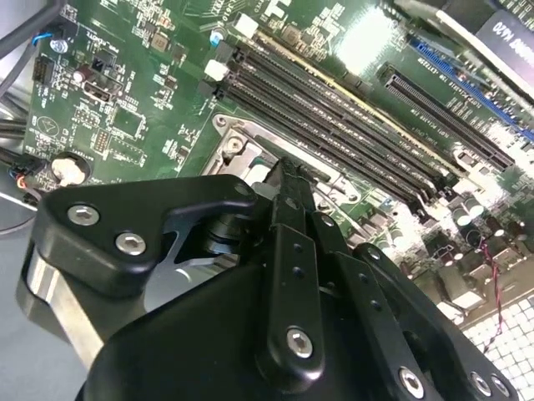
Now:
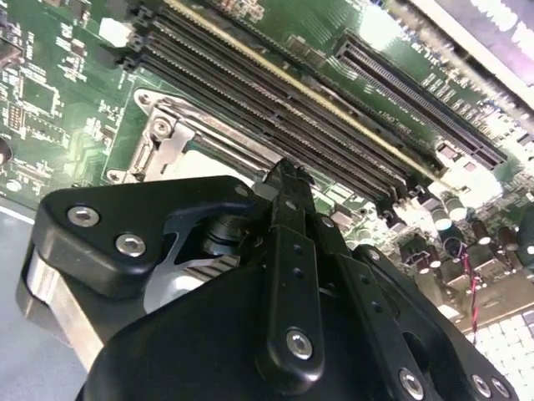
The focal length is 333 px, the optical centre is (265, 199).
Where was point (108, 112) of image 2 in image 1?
[186, 134]
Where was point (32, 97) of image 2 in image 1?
[121, 123]
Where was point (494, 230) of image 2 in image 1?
[504, 224]
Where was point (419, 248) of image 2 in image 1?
[443, 243]
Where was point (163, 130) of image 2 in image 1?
[236, 148]
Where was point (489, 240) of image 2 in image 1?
[502, 232]
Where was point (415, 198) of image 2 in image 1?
[442, 197]
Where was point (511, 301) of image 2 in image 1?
[524, 284]
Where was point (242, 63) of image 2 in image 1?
[308, 92]
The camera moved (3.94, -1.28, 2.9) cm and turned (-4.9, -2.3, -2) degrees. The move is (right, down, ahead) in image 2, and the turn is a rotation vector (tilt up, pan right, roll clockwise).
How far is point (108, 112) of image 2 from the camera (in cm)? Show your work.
In image 1: (186, 134)
Lens distortion: small
With the camera's turn undone = (186, 134) rotated by (4.9, 2.3, 2) degrees = (201, 102)
Disparity in x = 201 − 108 = 93 px
Pixels from centre = 201 − 265 = -64 px
Depth = (focal length × move right − pixels from centre × move ahead) / disparity = (333 × 3.94 − (-64) × 2.9) / 93 = (1312.02 − (-185.6)) / 93 = 1497.62 / 93 = 16.1 cm
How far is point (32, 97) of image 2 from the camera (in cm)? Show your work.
In image 1: (121, 123)
Lens distortion: small
With the camera's turn undone = (121, 123) rotated by (4.9, 2.3, 2) degrees = (137, 89)
Disparity in x = 137 − 32 = 105 px
Pixels from centre = 137 − 265 = -128 px
Depth = (focal length × move right − pixels from centre × move ahead) / disparity = (333 × 3.94 − (-128) × 2.9) / 105 = (1312.02 − (-371.2)) / 105 = 1683.22 / 105 = 16.0 cm
